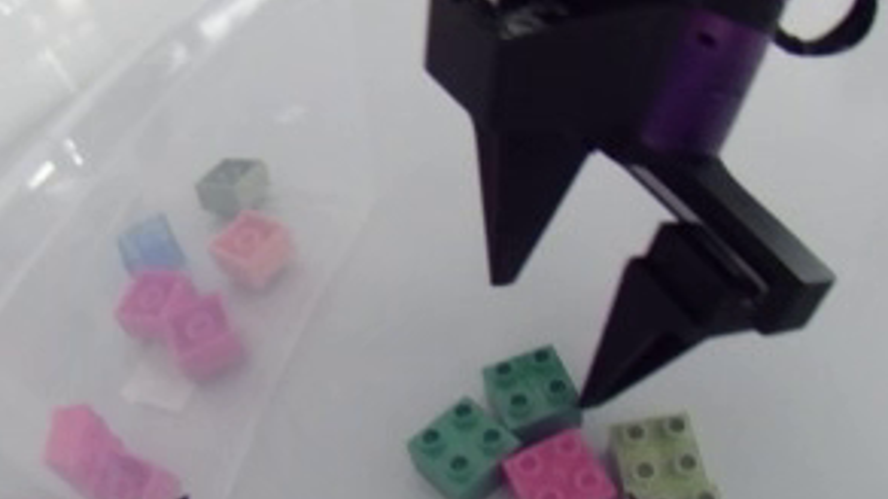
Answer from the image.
sensor-to-lime-green brick located at (655, 442) distance (centimetres) ... 24.0
spatial distance the pink brick located at (561, 482) to the small green brick located at (457, 451) (centimetres) ... 4.0
the small green brick located at (457, 451) grasp width (centimetres) ... 3.5
the small green brick located at (457, 451) distance to camera (centimetres) ... 25.1
